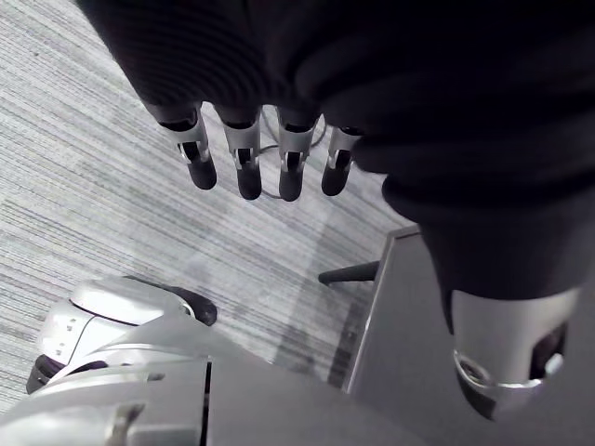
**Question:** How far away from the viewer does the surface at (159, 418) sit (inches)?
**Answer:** 3.6 in

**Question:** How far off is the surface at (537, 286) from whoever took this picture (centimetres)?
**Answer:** 5.2 cm

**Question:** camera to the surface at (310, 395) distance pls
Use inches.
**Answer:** 5.0 in

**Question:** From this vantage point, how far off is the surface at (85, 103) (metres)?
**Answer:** 0.536 m

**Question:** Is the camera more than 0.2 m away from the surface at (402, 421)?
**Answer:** yes

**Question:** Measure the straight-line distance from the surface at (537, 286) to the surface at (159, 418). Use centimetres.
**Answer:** 11.1 cm

